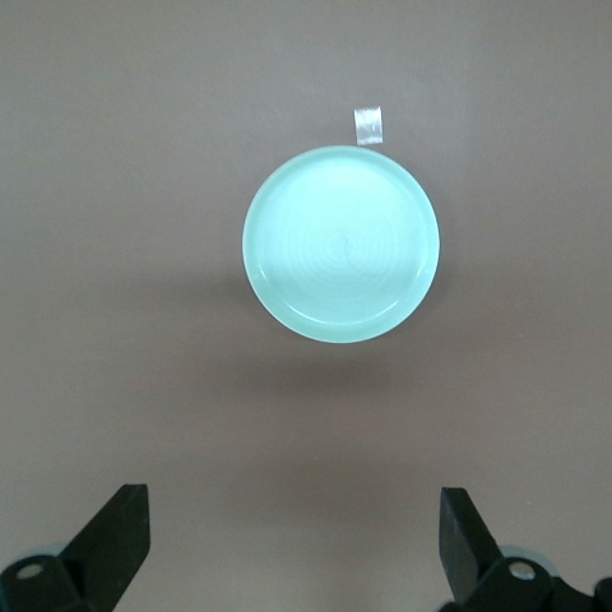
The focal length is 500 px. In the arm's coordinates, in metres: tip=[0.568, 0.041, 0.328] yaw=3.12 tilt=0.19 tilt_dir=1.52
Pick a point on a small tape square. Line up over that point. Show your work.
Small tape square: at (367, 117)
Spot straight below the gripper: (318, 282)
Error right in the picture ≈ 0.049 m
Error up in the picture ≈ 0.151 m
Picture right, in the arm's axes = (cos(yaw), sin(yaw)) = (cos(3.12), sin(3.12)) = (-1.000, 0.022)
Picture up, in the arm's axes = (-sin(yaw), cos(yaw)) = (-0.022, -1.000)
Move = error right × picture right + error up × picture up = 0.049 × (-1.000, 0.022) + 0.151 × (-0.022, -1.000) = (-0.052, -0.150) m
Goal = tip + move = (0.568, 0.041) + (-0.052, -0.150) = (0.516, -0.109) m
Distance to move = √((-0.052)² + (-0.150)²) = 0.159 m
Lined up already (within 0.02 m)? 0.159 ≥ 0.02, so no
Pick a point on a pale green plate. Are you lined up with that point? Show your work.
Pale green plate: at (342, 236)
Spot straight below the gripper: (318, 282)
Error right in the picture ≈ 0.024 m
Error up in the picture ≈ 0.045 m
Picture right, in the arm's axes = (cos(yaw), sin(yaw)) = (cos(3.12), sin(3.12)) = (-1.000, 0.022)
Picture up, in the arm's axes = (-sin(yaw), cos(yaw)) = (-0.022, -1.000)
Move = error right × picture right + error up × picture up = 0.024 × (-1.000, 0.022) + 0.045 × (-0.022, -1.000) = (-0.025, -0.044) m
Goal = tip + move = (0.568, 0.041) + (-0.025, -0.044) = (0.543, -0.003) m
Distance to move = √((-0.025)² + (-0.044)²) = 0.051 m
Lined up (within 0.02 m)? 0.051 ≥ 0.02, so no
